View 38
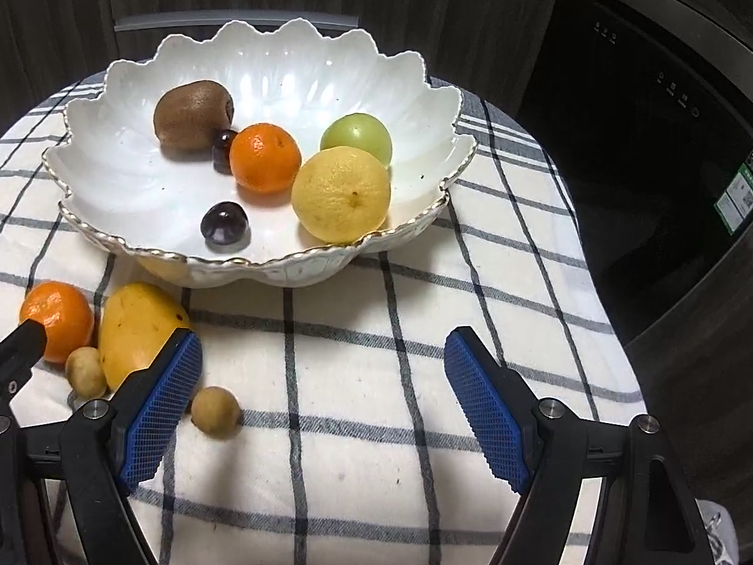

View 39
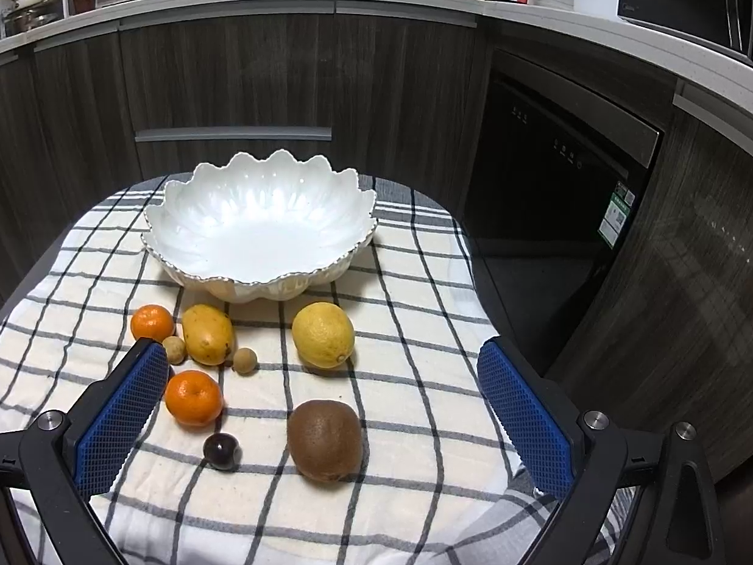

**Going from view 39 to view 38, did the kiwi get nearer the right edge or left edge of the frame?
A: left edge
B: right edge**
A

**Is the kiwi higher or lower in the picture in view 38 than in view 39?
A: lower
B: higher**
B

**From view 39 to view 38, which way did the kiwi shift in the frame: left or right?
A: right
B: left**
B

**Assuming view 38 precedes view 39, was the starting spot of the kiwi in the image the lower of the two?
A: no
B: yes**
A

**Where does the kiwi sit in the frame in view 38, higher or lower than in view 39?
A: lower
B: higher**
B

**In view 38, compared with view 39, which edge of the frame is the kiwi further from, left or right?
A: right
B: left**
A

